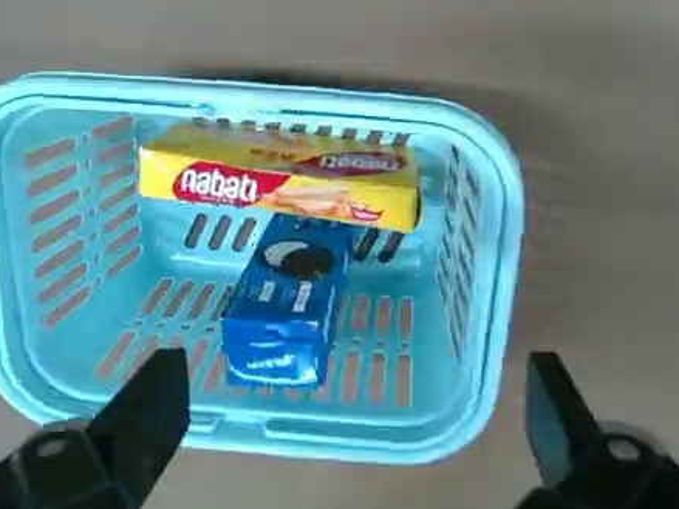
How far should the end effector advance along its axis to be level with the blue cookie packet at (277, 305)? -> 21.0 centimeters
To get my fingers lined up with the yellow box at (280, 187), which way and how far do I move sideways? -> left 7.4 centimeters
Follow the gripper's pointing line: does it get within 4.2 centimeters of the blue cookie packet at (277, 305)? Write 1 for yes and 0 for no. -> 0
Quick one: in the hand's frame, is the yellow box at (280, 187) up or down from the tool line, and how far? -> up 0.3 centimeters
